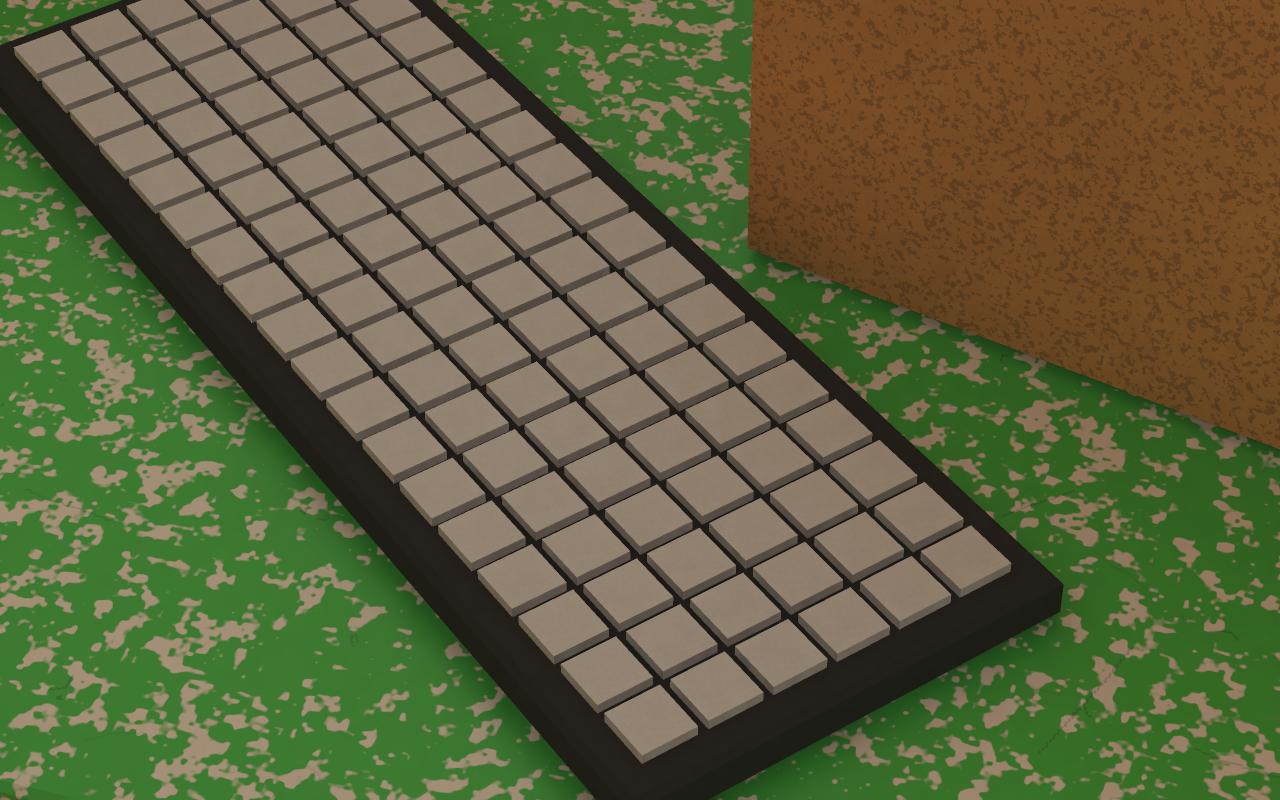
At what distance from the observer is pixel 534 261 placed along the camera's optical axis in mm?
841

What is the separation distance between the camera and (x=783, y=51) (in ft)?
2.67

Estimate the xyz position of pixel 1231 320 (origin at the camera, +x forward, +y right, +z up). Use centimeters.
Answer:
(78.6, 15.4, 2.1)

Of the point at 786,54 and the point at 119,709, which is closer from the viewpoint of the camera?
the point at 119,709

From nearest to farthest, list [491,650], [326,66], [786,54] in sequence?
[491,650] → [786,54] → [326,66]

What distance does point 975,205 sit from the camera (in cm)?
81.0

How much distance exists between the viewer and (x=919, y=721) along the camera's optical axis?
0.74 meters

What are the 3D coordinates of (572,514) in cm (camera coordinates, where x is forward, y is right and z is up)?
(76.8, -1.7, -2.9)

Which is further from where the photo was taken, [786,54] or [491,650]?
[786,54]

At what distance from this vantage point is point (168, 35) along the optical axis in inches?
36.21

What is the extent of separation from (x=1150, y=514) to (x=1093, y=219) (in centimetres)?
7.8

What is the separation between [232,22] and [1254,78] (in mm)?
334

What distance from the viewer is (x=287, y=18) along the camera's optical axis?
92.7cm

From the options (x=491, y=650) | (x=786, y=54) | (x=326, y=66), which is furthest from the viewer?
(x=326, y=66)

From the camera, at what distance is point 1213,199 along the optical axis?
766 mm

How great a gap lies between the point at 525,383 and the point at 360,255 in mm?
73

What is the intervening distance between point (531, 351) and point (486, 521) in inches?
2.70

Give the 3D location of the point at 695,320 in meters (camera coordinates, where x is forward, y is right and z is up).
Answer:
(0.822, 0.015, 0.022)

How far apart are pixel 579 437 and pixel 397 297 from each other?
7.8cm

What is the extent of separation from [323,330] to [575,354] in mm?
69

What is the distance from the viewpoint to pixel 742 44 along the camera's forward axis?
3.095 feet

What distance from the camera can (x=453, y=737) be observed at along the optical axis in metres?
0.74
